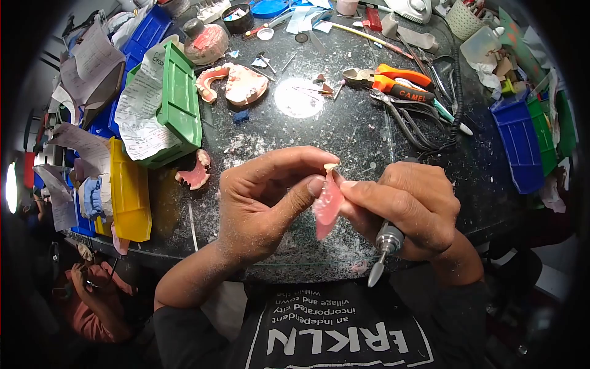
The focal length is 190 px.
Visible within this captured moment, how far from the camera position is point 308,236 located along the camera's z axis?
9.87 inches

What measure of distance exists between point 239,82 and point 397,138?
0.789 ft

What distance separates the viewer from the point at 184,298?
0.19 metres

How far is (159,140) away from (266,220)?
0.687ft

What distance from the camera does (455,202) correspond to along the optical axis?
89 millimetres

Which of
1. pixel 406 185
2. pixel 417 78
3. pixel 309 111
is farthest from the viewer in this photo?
pixel 309 111

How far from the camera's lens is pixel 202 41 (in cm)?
19.2

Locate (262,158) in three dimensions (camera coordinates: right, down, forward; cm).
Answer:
(-2.2, -2.2, 12.8)

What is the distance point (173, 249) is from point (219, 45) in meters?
0.34

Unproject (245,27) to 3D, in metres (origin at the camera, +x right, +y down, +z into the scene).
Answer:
(-0.084, -0.283, 0.226)

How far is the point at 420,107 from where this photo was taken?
227mm

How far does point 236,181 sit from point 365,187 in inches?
3.48

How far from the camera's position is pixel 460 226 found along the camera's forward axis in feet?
0.77

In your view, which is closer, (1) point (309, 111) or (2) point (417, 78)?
(2) point (417, 78)

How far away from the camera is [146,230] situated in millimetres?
247

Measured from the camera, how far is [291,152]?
0.12 metres

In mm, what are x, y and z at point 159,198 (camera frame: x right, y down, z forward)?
(-229, 13, 259)

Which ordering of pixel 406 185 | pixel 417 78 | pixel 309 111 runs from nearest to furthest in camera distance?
pixel 406 185
pixel 417 78
pixel 309 111

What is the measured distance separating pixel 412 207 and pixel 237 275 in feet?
0.85

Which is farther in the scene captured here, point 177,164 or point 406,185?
point 177,164

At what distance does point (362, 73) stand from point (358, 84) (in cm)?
2.1

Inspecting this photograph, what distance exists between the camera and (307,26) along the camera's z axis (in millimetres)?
204
